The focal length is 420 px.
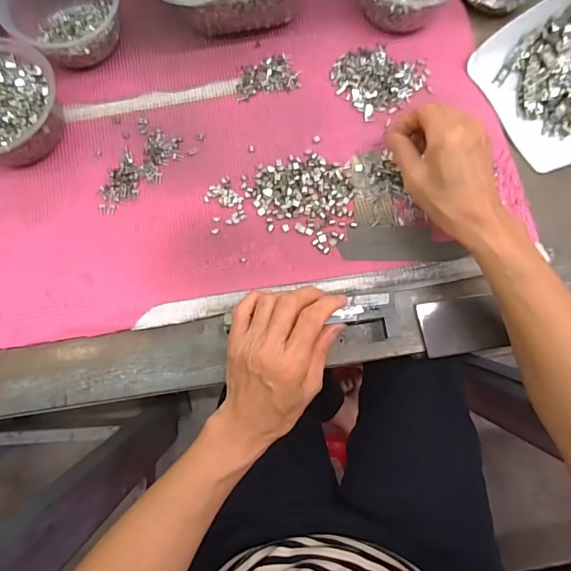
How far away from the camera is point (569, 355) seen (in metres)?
0.309

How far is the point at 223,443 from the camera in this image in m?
0.346

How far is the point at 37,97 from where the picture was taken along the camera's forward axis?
364mm

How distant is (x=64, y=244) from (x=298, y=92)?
27.7 cm

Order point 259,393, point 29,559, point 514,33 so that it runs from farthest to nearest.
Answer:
point 29,559
point 514,33
point 259,393

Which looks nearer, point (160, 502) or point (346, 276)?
point (160, 502)

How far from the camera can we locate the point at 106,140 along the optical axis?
0.413 meters

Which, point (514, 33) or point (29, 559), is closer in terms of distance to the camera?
point (514, 33)

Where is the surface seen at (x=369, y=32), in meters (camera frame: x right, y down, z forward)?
(0.089, -0.270, 0.436)

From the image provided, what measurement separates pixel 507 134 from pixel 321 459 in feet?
1.502

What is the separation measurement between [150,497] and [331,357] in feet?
0.620

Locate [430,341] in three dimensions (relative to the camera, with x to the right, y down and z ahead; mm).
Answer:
(131, 50, 387)

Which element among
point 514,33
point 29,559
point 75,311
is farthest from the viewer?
point 29,559

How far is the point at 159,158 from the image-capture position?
1.338 ft

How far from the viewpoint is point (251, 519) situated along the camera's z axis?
20.27 inches

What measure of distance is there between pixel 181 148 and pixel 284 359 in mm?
237

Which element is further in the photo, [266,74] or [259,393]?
[266,74]

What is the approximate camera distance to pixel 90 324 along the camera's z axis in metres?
0.384

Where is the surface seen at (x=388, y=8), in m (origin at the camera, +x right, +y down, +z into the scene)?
(0.101, -0.271, 0.400)

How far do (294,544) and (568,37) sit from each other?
56.9 cm

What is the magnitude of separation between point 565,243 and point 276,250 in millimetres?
275

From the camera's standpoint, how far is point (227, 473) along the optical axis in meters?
0.344

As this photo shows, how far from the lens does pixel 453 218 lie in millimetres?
327
